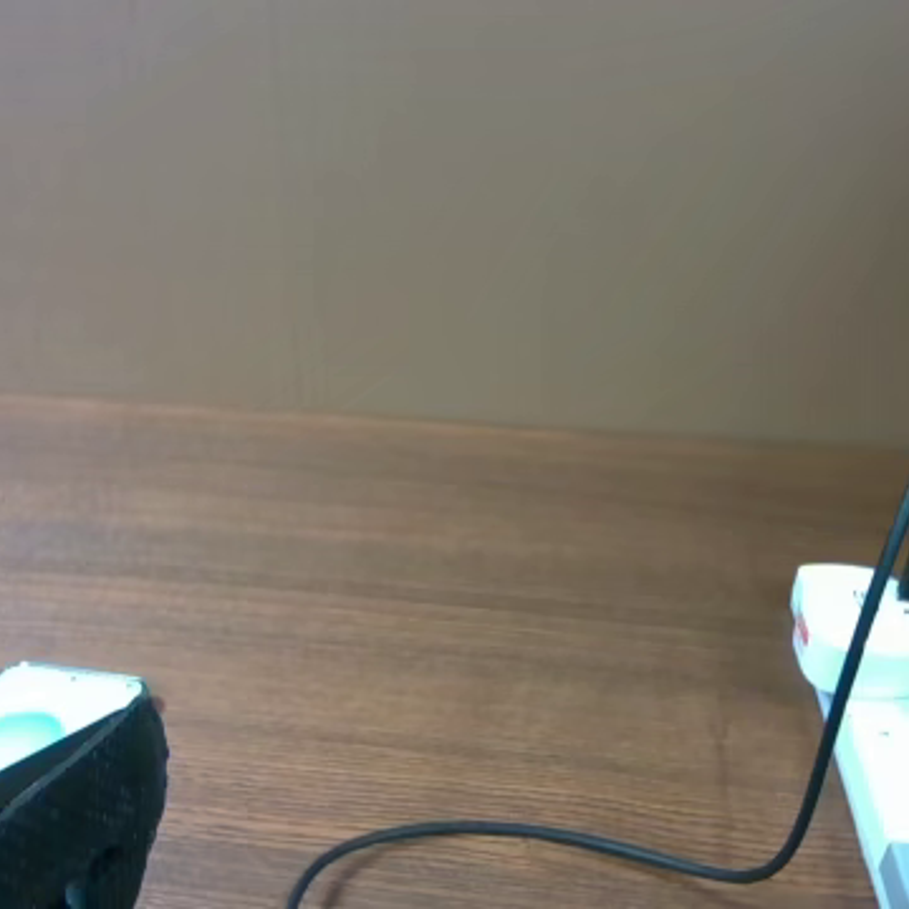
The horizontal offset in the image from the tool tip to the phone is 0.218 m left.
From the look of it, the phone is 0.338 m from the camera.
